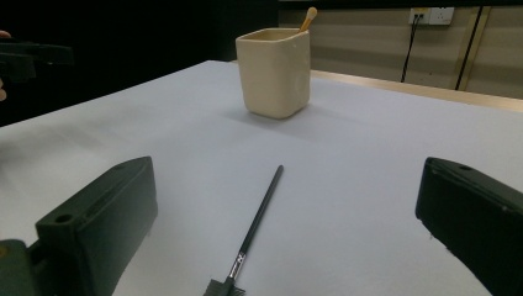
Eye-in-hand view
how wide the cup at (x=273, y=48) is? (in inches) That'd be about 3.8 inches.
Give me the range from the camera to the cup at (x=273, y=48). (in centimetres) Roughly 32.6 centimetres.
